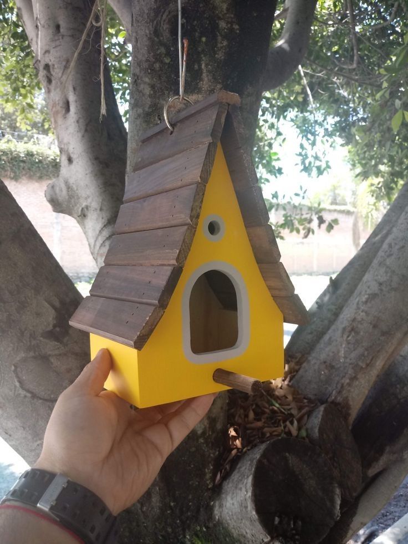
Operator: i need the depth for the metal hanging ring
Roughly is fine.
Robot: Around 51 cm.
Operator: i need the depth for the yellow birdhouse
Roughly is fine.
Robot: Around 51 cm.
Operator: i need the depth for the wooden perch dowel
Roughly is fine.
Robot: Around 50 cm.
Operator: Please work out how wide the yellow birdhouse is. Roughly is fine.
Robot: Around 15 cm.
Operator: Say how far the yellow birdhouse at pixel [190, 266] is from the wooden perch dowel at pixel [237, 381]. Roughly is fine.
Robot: Around 10 cm.
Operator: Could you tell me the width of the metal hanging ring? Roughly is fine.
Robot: Around 3 cm.
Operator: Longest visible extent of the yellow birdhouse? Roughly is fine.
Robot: Around 26 cm.
